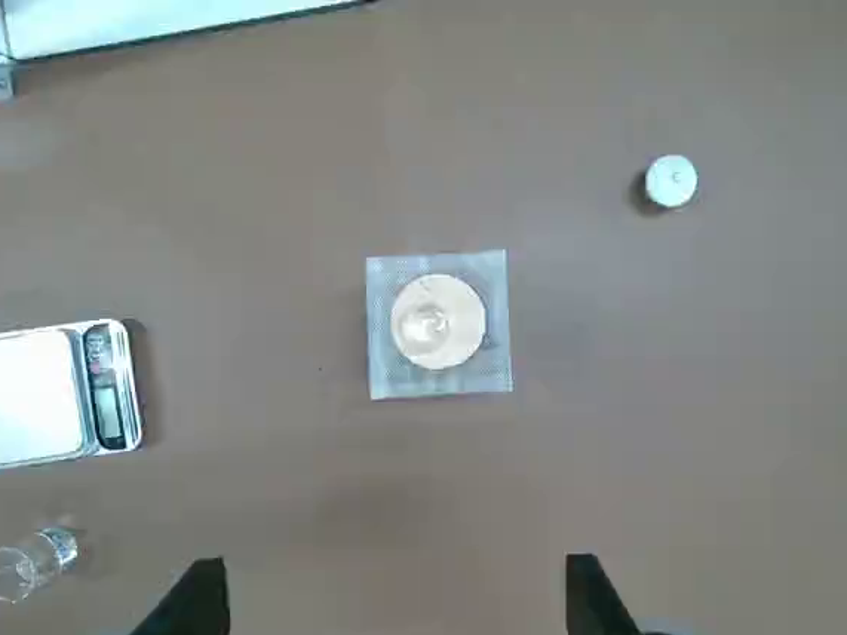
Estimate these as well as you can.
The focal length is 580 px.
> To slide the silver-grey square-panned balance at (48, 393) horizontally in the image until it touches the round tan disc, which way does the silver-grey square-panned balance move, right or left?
Right.
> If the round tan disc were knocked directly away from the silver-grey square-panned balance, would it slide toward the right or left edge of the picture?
Right.
